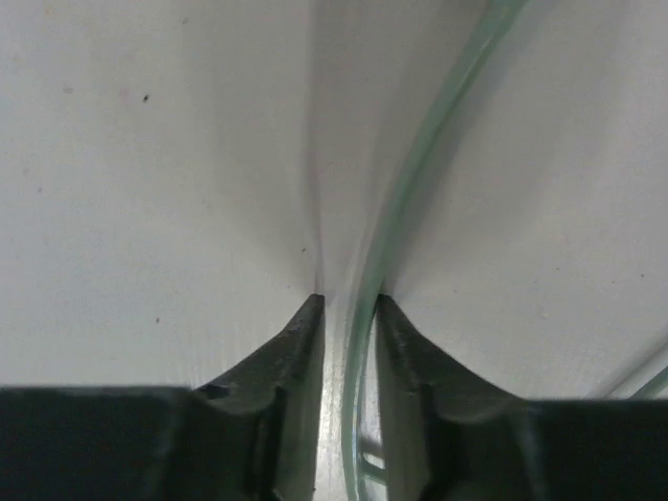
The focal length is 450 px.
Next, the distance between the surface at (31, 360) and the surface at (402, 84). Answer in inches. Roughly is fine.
7 inches

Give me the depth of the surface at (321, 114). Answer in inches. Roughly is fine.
5 inches

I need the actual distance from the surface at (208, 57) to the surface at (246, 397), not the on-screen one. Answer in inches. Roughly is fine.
4 inches

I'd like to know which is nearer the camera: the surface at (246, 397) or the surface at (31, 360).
The surface at (246, 397)

